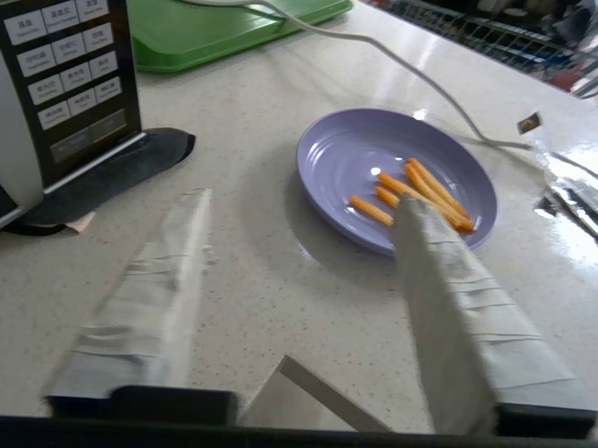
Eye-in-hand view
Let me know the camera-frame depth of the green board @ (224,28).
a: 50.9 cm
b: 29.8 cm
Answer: a
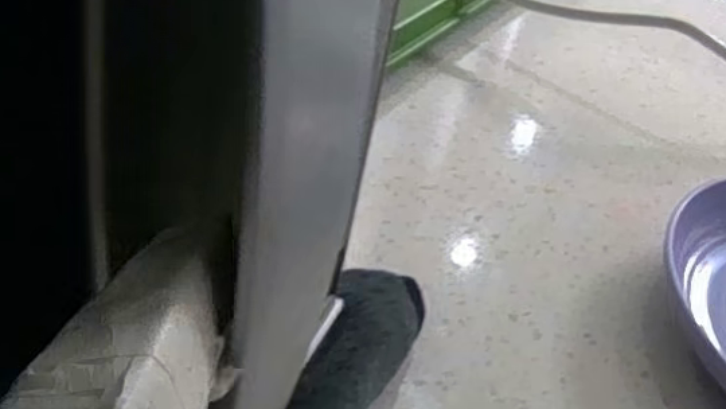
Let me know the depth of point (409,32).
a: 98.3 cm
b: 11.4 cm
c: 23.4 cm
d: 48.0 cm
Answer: d
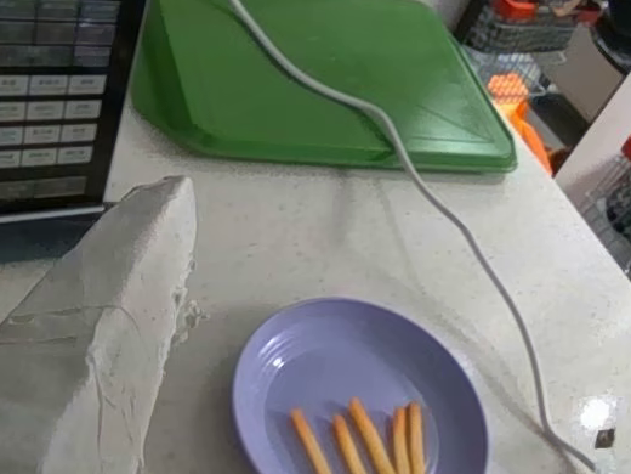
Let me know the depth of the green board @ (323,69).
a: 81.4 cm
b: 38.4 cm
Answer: a
